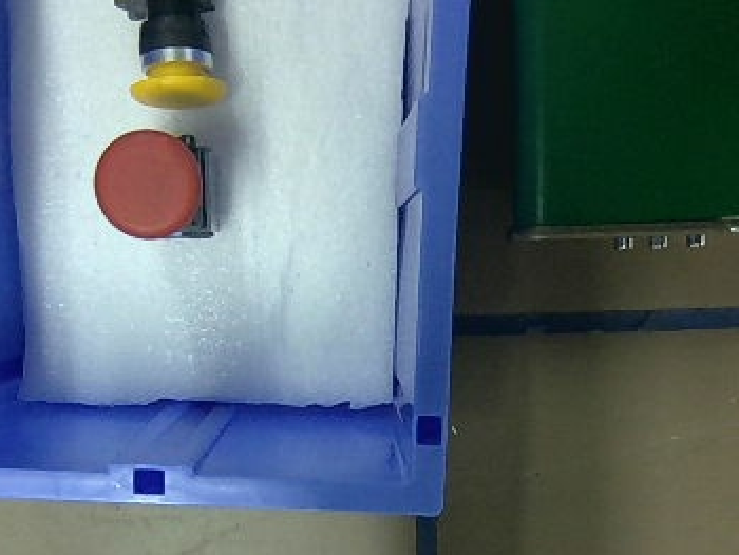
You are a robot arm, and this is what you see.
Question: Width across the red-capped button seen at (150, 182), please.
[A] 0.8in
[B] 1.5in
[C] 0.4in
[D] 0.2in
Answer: [B]

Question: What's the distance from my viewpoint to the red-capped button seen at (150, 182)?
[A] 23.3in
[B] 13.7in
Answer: [B]

